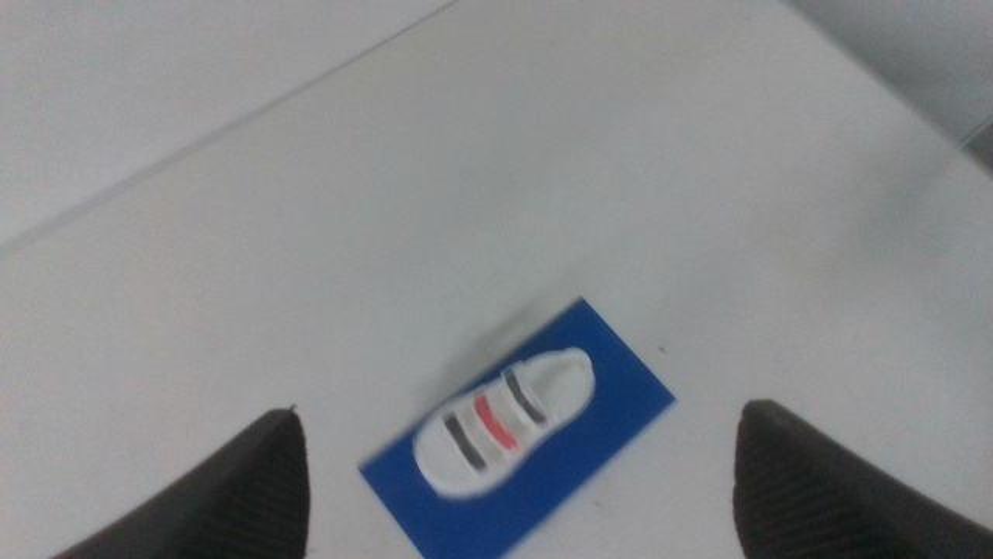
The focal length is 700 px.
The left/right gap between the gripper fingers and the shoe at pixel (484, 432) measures 1.1 cm left.
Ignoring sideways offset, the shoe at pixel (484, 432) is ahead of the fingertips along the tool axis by 25.0 cm.
